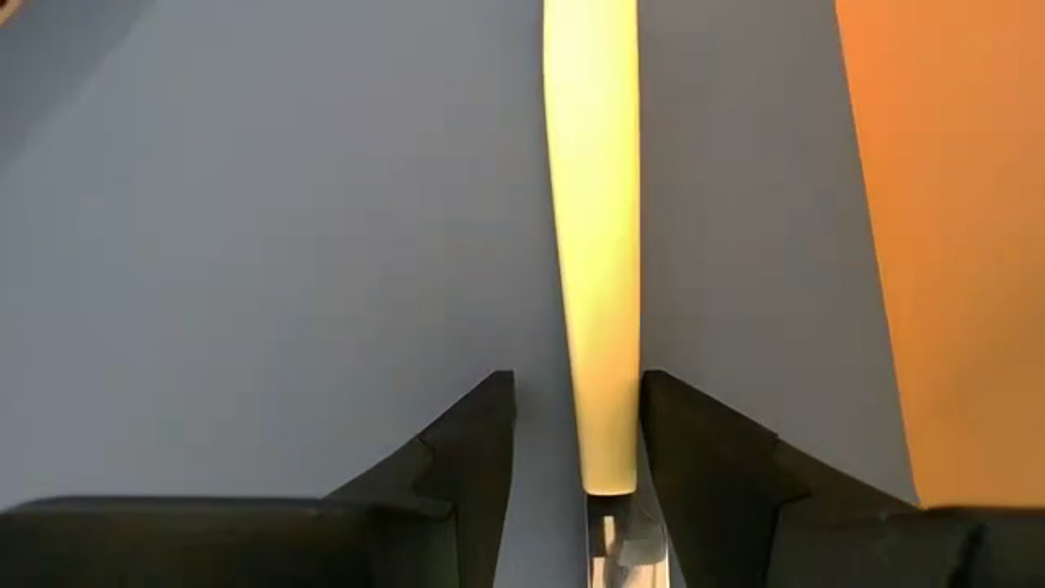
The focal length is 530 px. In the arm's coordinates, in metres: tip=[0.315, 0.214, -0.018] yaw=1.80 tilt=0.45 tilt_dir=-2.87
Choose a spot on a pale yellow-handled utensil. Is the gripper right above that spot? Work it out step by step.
Pale yellow-handled utensil: at (591, 245)
Spot straight below the gripper: (576, 392)
Error right in the picture ≈ 0.002 m
Error up in the picture ≈ 0.027 m
Picture right, in the arm's axes = (cos(yaw), sin(yaw)) = (cos(1.80), sin(1.80)) = (-0.227, 0.974)
Picture up, in the arm's axes = (-sin(yaw), cos(yaw)) = (-0.974, -0.227)
Move = error right × picture right + error up × picture up = 0.002 × (-0.227, 0.974) + 0.027 × (-0.974, -0.227) = (-0.027, -0.004) m
Target = tip + move = (0.315, 0.214) + (-0.027, -0.004) = (0.288, 0.210) m
Distance to move = √((-0.027)² + (-0.004)²) = 0.027 m
Lined up (within 0.02 m)? 0.027 ≥ 0.02, so no
